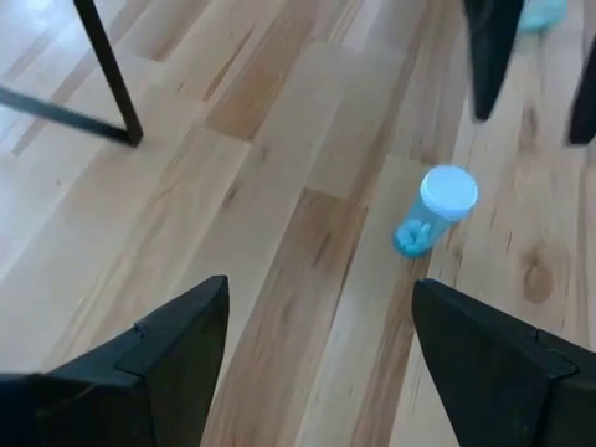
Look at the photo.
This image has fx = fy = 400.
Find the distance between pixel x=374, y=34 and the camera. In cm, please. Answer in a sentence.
Pixel x=374, y=34 sits 33.1 centimeters from the camera.

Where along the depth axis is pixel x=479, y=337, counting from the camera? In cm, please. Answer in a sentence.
Pixel x=479, y=337 is at a depth of 7.7 centimeters.

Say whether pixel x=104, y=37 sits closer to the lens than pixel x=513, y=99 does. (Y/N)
Y

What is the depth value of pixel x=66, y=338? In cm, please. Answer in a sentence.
Looking through the camera, pixel x=66, y=338 is about 20.1 centimeters away.

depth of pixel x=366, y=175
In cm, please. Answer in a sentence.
Seen from the camera, pixel x=366, y=175 lies at a depth of 26.4 centimeters.

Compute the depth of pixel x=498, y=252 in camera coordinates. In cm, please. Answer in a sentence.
From the viewpoint of this photo, pixel x=498, y=252 is 24.6 centimeters away.

